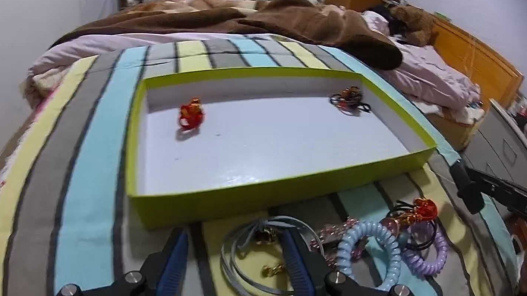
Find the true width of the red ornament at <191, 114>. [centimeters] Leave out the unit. 2.3
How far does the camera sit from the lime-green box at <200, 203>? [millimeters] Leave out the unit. 125
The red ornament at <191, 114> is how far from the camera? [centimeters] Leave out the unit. 19.3
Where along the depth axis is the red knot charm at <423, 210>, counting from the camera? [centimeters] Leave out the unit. 13.1
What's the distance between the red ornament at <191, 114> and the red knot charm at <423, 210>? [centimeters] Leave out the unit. 20.9
